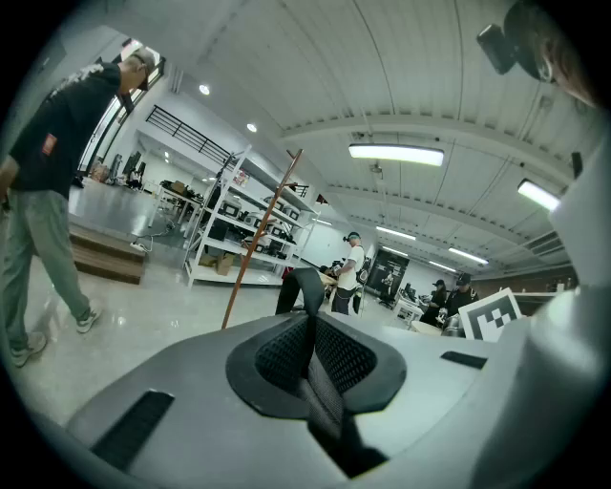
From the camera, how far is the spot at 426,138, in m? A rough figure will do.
Looks like 1.23 m.
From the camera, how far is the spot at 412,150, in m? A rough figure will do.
Looks like 1.22 m.
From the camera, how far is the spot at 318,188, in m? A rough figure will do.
Looks like 3.59 m.
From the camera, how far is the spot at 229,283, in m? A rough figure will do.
Looks like 2.17 m.
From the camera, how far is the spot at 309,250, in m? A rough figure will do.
Looks like 6.69 m.
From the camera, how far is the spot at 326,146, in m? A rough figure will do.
Looks like 2.33 m.
